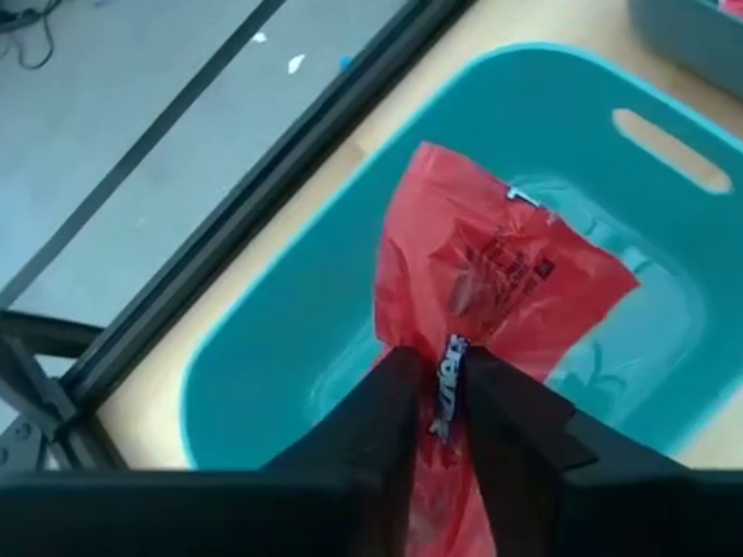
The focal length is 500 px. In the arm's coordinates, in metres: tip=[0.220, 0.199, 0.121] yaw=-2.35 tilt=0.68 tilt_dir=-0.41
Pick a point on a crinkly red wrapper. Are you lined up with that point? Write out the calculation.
Crinkly red wrapper: pixel (497, 279)
Where the gripper would land if lowered vertically: (446, 372)
Offset right in the image ≈ 0.012 m
Offset up in the image ≈ 0.019 m
Image right, in the arm's axes = (cos(yaw), sin(yaw)) = (cos(-2.35), sin(-2.35)) = (-0.703, -0.711)
Image up, in the arm's axes = (-sin(yaw), cos(yaw)) = (0.711, -0.703)
Move = offset right × image right + offset up × image up = 0.012 × (-0.703, -0.711) + 0.019 × (0.711, -0.703) = (0.005, -0.022) m
Goal = tip + move = (0.220, 0.199) + (0.005, -0.022) = (0.225, 0.177) m
Distance to move = √(0.005² + (-0.022)²) = 0.023 m
Lined up (within 0.02 m)? 0.023 ≥ 0.02, so no
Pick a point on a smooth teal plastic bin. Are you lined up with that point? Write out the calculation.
Smooth teal plastic bin: pixel (288, 334)
Where the gripper would land if lowered vertically: (446, 372)
Offset right in the image ≈ -0.088 m
Offset up in the image ≈ 0.027 m
Image right, in the arm's axes = (cos(yaw), sin(yaw)) = (cos(-2.35), sin(-2.35)) = (-0.703, -0.711)
Image up, in the arm's axes = (-sin(yaw), cos(yaw)) = (0.711, -0.703)
Move = offset right × image right + offset up × image up = -0.088 × (-0.703, -0.711) + 0.027 × (0.711, -0.703) = (0.081, 0.044) m
Goal = tip + move = (0.220, 0.199) + (0.081, 0.044) = (0.301, 0.243) m
Distance to move = √(0.081² + 0.044²) = 0.092 m
Lined up (within 0.02 m)? 0.092 ≥ 0.02, so no
